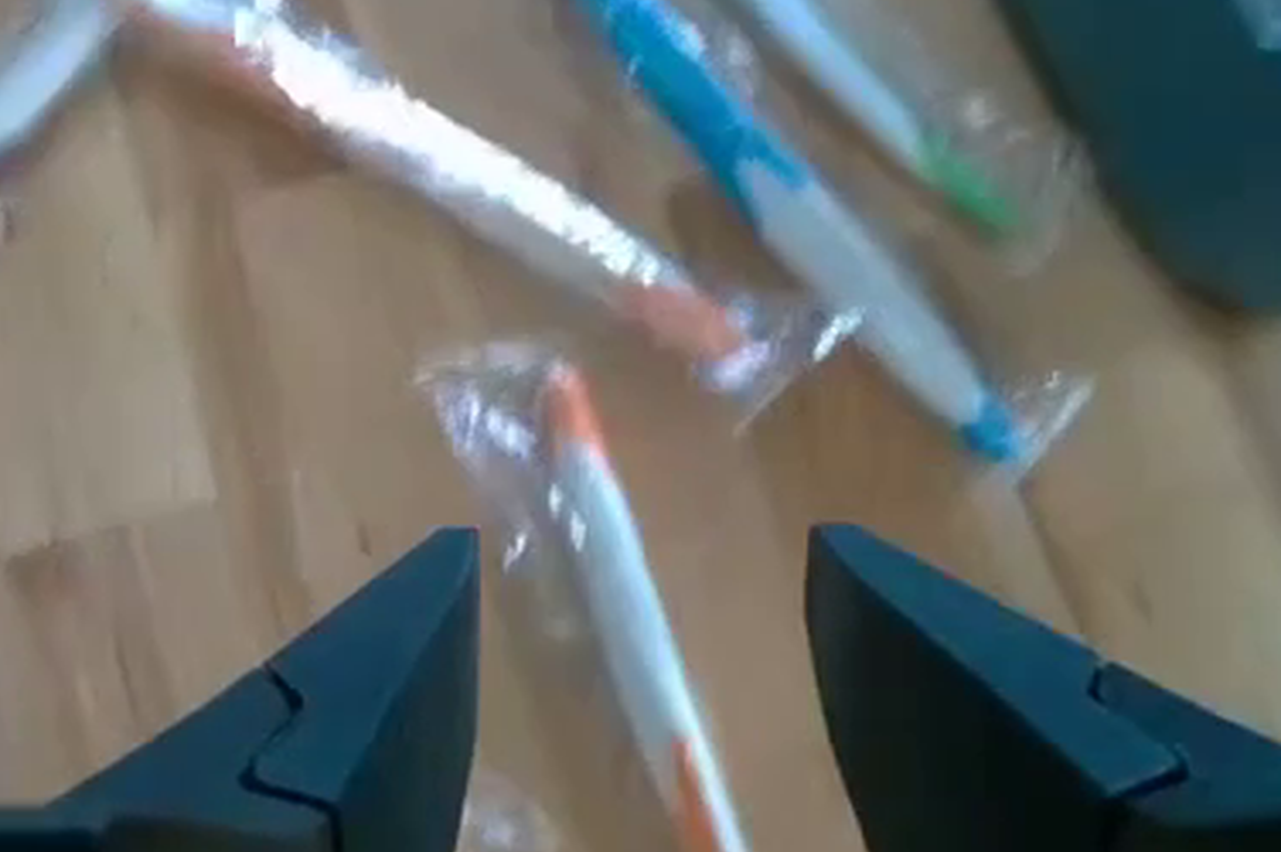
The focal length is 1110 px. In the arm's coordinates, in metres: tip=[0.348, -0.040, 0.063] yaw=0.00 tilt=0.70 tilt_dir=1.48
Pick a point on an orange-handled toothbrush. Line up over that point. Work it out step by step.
Orange-handled toothbrush: pixel (621, 598)
Spot straight below the gripper: (592, 640)
Error right in the image ~ 0.005 m
Error up in the image ~ 0.006 m
Image right, in the arm's axes = (cos(yaw), sin(yaw)) = (cos(0.00), sin(0.00)) = (1.000, 0.000)
Image up, in the arm's axes = (-sin(yaw), cos(yaw)) = (0.000, 1.000)
Move = error right * image right + error up * image up = 0.005 * (1.000, 0.000) + 0.006 * (0.000, 1.000) = (0.005, 0.006) m
Target = tip + move = (0.348, -0.040) + (0.005, 0.006) = (0.353, -0.034) m
Distance to move = sqrt(0.005**2 + 0.006**2) = 0.008 m
Lined up before the move (within 0.02 m)? 0.008 < 0.02, so yes
